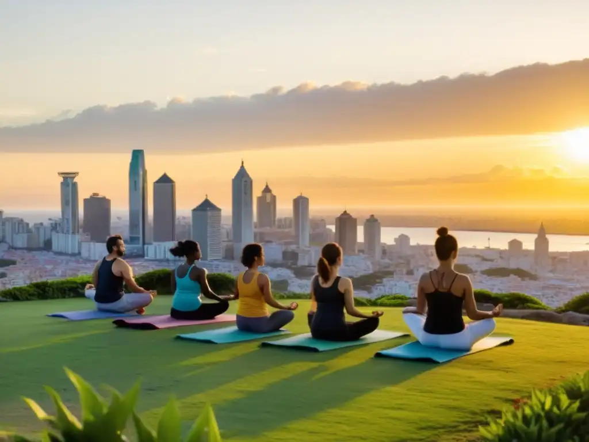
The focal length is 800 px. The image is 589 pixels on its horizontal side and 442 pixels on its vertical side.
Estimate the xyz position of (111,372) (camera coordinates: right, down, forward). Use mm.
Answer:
(-1518, 1251, 6652)

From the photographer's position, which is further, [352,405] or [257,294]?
[257,294]

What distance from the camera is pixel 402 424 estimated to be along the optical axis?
4.90m

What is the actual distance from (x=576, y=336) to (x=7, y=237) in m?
17.3

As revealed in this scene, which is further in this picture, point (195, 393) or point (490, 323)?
point (490, 323)

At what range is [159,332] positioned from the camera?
8922 mm

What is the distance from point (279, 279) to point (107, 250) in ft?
19.0

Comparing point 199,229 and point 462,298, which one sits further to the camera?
point 199,229

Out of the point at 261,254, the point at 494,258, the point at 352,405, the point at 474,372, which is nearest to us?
the point at 352,405

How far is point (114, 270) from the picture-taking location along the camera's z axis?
10359mm

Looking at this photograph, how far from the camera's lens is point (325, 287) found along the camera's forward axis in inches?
304

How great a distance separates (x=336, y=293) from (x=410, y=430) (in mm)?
2977

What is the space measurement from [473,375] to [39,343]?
435 centimetres

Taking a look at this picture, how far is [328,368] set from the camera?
6.71 meters

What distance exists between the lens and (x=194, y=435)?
8.16 feet

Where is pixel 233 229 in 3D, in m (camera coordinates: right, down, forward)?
(-1.49, 0.22, 19.69)

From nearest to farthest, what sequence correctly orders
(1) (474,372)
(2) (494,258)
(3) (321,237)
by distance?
(1) (474,372)
(2) (494,258)
(3) (321,237)

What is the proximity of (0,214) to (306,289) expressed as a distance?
11200 millimetres

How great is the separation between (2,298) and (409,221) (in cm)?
1095

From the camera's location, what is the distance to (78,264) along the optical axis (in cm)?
1873

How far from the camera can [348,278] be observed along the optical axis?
7.69m

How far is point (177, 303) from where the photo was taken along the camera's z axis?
977 cm

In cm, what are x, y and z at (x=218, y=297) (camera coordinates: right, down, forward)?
(-92, 92, 965)
